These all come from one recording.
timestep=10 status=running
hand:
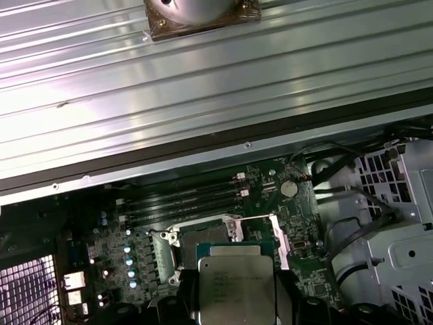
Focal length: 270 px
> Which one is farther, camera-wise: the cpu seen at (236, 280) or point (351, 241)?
point (351, 241)
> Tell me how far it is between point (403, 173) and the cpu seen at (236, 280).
204 millimeters
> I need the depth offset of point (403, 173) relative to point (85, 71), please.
-134 millimeters
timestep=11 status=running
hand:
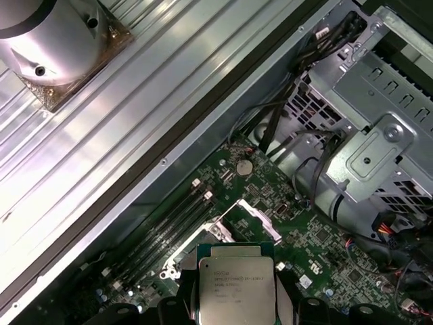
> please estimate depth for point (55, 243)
181 millimeters
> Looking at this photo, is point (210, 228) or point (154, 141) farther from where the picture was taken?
point (154, 141)
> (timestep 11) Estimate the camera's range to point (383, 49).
254 millimeters
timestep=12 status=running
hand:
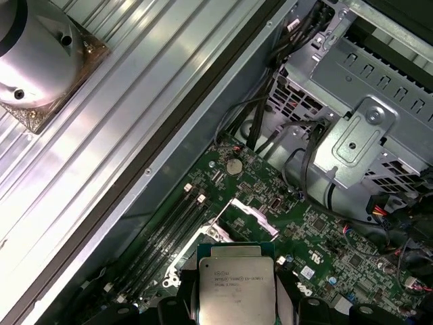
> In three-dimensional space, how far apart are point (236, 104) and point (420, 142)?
183 millimeters
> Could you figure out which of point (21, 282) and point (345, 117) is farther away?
point (21, 282)
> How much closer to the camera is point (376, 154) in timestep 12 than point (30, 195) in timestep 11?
121 millimeters
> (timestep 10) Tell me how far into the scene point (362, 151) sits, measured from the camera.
319 millimeters
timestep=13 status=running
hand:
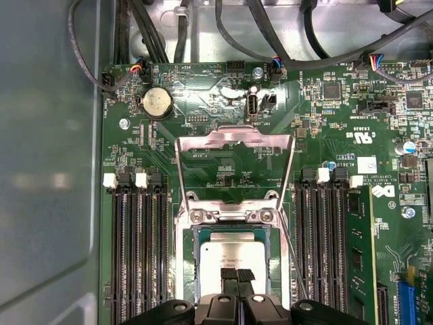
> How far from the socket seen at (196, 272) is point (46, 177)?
106 millimeters
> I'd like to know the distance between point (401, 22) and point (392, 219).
133 millimeters
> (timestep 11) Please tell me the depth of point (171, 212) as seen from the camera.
327 millimeters
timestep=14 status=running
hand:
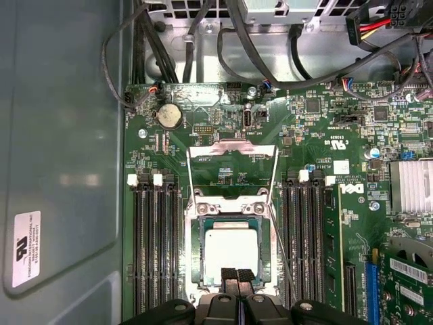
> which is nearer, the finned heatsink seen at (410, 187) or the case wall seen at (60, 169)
the case wall
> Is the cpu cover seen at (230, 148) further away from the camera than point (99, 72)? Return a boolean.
true
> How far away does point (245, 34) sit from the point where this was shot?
168 millimeters
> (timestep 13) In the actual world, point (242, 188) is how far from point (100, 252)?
106 millimeters
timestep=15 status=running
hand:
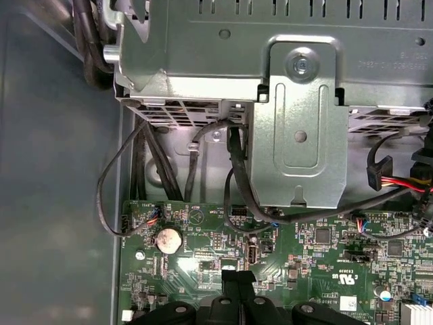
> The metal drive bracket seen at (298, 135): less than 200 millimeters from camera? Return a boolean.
true
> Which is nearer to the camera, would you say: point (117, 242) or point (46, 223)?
point (46, 223)
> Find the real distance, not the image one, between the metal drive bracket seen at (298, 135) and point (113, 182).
138 millimeters
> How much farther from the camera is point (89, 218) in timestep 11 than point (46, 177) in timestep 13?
49 millimeters
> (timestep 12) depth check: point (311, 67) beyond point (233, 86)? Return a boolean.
true
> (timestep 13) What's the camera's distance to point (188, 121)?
188 millimeters
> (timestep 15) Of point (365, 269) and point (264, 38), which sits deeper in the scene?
point (365, 269)
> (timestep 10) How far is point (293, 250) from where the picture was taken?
319 millimeters
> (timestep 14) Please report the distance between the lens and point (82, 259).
163 millimeters
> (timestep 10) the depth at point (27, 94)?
385 millimeters
